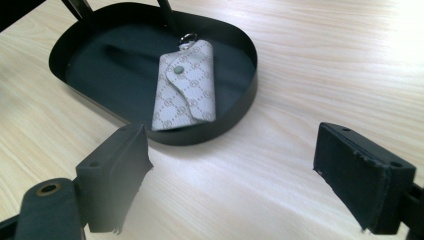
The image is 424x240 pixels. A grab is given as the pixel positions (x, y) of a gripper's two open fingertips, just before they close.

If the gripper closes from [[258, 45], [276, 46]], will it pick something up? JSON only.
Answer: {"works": false, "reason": "misses"}

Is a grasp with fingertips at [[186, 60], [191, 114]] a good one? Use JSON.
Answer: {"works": false, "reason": "finger_hits_object"}

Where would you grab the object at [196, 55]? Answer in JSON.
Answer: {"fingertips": [[148, 113], [228, 83]]}

